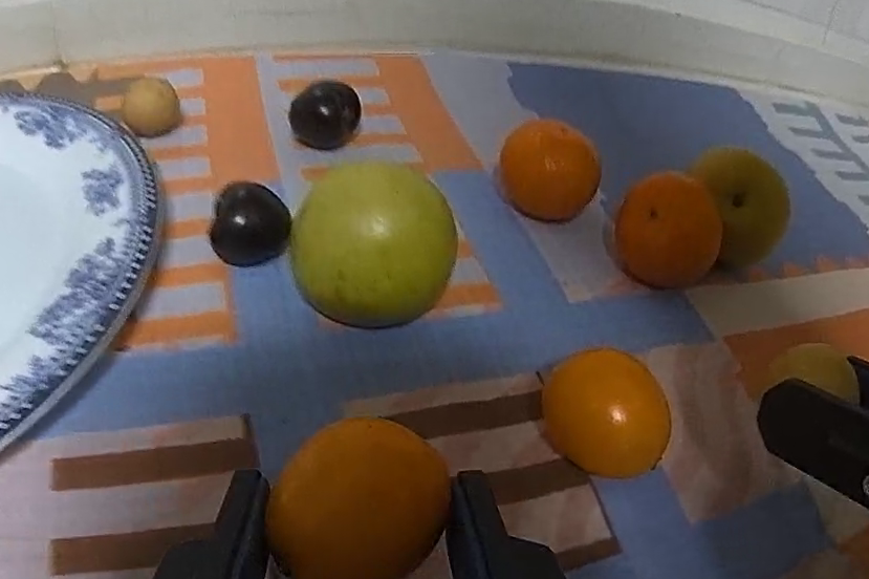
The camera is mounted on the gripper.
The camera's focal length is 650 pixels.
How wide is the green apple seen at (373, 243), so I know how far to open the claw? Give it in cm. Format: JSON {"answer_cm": 4.7}
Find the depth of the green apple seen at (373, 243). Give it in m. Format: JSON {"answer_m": 0.172}
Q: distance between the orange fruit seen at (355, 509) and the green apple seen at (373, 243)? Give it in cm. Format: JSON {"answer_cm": 8.7}
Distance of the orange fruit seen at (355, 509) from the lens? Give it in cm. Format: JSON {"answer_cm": 10.2}
